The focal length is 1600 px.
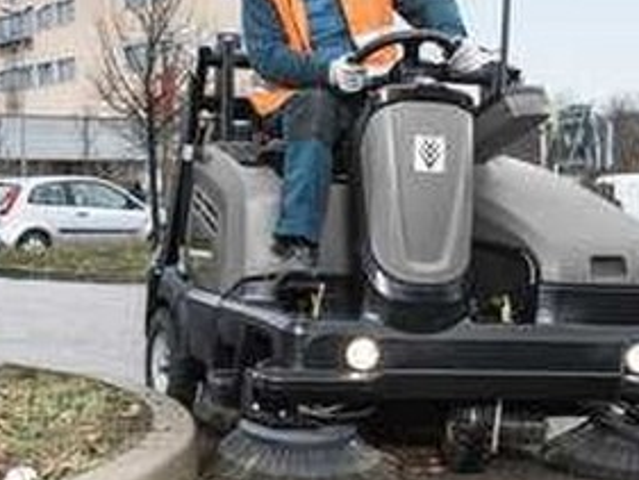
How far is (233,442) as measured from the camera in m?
5.55

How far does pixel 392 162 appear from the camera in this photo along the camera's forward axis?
5.38 metres

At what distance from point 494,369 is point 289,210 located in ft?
2.88

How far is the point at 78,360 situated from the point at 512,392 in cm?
467

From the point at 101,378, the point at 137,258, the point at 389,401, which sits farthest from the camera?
the point at 137,258

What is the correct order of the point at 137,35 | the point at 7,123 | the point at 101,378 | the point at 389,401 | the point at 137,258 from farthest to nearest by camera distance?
the point at 7,123 → the point at 137,35 → the point at 137,258 → the point at 101,378 → the point at 389,401

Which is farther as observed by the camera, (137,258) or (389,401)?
(137,258)

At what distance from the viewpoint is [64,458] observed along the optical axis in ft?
16.4

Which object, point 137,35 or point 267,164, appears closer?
point 267,164

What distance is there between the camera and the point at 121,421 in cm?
559

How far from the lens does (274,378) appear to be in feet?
17.0

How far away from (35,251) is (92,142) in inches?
1954

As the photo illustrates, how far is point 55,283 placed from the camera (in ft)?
62.4

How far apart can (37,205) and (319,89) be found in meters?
20.1

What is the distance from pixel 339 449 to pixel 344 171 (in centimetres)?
98

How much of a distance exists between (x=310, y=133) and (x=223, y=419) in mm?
1449

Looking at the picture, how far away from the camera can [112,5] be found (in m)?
79.0

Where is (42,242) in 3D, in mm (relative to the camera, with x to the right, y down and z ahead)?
(-4366, 31, 25013)

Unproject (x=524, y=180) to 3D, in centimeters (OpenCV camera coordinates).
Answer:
(73, -21, 589)

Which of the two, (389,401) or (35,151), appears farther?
(35,151)

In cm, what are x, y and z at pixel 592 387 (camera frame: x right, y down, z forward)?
(91, 49, 545)

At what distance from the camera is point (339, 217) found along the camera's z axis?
563 centimetres

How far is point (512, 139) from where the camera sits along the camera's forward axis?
5.75 metres
